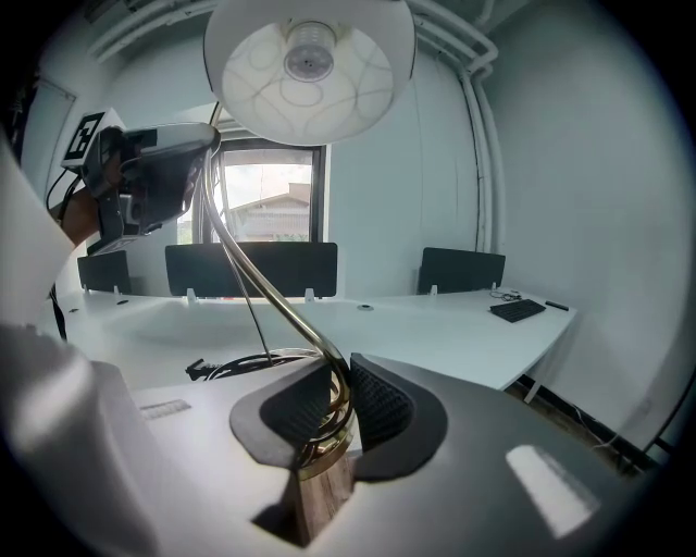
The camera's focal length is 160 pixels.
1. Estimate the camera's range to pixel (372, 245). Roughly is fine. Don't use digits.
Seven hundred ninety-three millimetres
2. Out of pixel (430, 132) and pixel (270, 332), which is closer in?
Pixel (270, 332)
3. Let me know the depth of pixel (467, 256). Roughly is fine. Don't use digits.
Eight hundred eighteen millimetres
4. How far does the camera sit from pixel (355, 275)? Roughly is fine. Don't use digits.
Eight hundred millimetres
